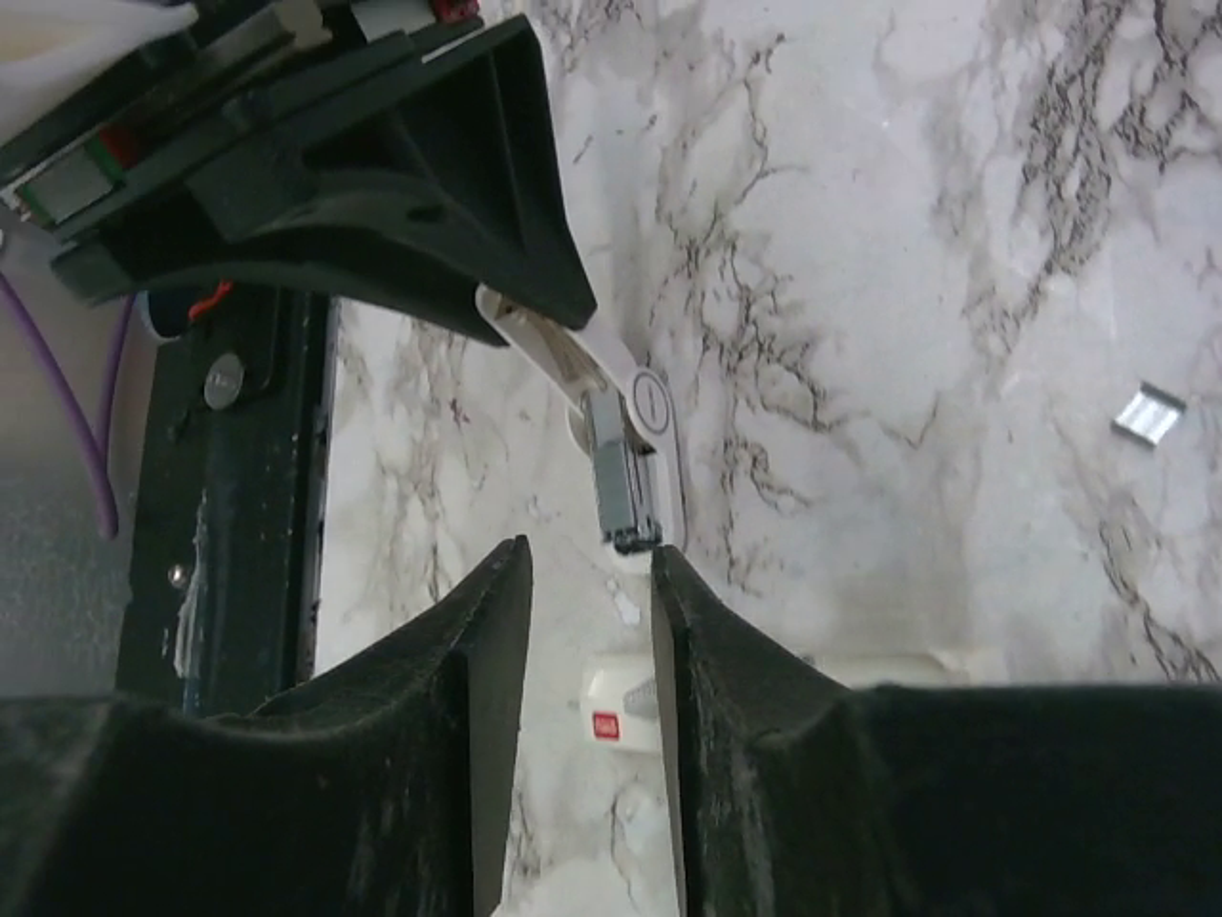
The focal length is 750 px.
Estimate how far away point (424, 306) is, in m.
0.204
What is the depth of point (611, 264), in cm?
28.6
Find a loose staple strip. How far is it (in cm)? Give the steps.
Position in the image: (1148, 411)
Endpoints: (1131, 438), (1168, 392)
Size in the image = √((1168 - 1131)² + (438 - 392)²) = 59 px
Physical size ≈ 1.5 cm
Depth = focal length × physical size / size in the image = 750 × 1.5 / 59 = 19.1 cm
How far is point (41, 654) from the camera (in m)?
0.427
